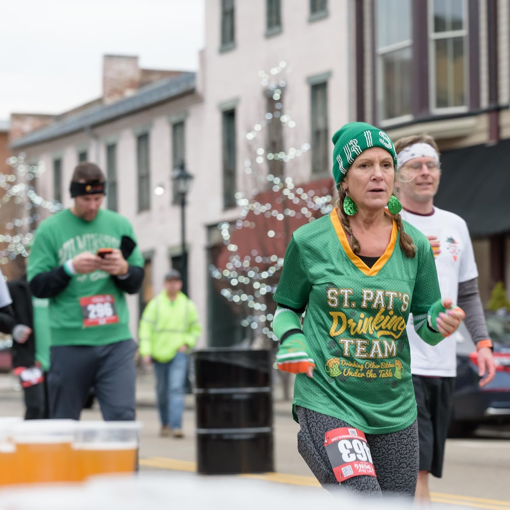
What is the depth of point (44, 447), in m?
2.995
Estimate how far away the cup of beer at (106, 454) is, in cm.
306.1
